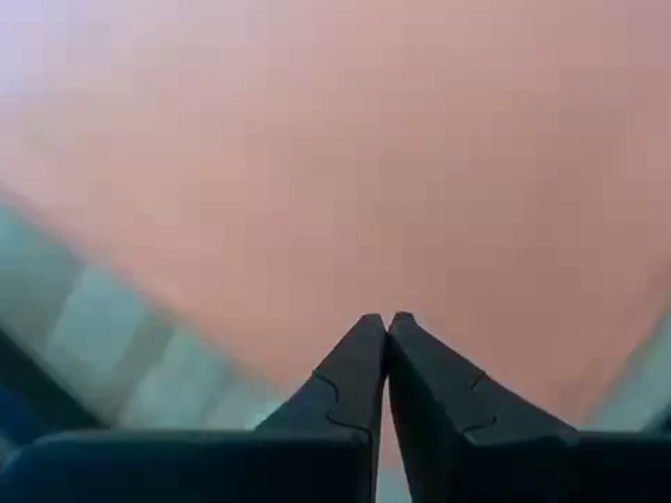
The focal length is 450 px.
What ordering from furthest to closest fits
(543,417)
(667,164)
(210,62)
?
(210,62)
(667,164)
(543,417)

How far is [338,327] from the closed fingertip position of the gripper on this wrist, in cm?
5.1

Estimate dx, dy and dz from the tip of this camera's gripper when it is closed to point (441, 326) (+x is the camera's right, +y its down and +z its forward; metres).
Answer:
(0.024, 0.005, 0.041)

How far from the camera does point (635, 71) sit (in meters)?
0.131

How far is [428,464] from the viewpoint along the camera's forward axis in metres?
0.069

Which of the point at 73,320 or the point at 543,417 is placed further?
the point at 73,320

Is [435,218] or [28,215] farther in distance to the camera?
[28,215]

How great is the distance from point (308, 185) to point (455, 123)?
5.3 cm

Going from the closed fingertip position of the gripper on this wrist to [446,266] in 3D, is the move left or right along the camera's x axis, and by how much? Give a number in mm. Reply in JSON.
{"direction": "right", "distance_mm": 26}

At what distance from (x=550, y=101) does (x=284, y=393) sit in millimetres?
132

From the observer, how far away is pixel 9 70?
18.7 centimetres

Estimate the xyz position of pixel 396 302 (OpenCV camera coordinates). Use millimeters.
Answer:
(21, 17, 153)

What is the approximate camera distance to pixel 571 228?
138 mm

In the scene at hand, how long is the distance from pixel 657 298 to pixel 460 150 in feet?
0.241

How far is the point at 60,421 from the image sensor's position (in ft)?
0.557

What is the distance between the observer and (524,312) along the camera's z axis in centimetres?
14.3

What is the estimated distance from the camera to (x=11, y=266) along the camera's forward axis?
192 millimetres

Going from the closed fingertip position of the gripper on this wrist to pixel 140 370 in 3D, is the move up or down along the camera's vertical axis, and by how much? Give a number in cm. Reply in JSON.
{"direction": "down", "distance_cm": 2.7}

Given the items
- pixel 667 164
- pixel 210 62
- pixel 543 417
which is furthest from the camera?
pixel 210 62

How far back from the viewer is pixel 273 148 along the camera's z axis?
162 millimetres

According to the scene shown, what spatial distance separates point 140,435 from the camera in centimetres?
3.4

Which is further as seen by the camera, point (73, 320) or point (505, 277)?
point (73, 320)

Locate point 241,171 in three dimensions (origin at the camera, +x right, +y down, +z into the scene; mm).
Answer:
(-34, -29, 165)

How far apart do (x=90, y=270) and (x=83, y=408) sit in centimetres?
5.6

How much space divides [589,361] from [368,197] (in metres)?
0.086

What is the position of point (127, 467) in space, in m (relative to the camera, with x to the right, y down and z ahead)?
(-0.016, 0.017, 0.034)

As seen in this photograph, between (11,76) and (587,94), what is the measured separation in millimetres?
217
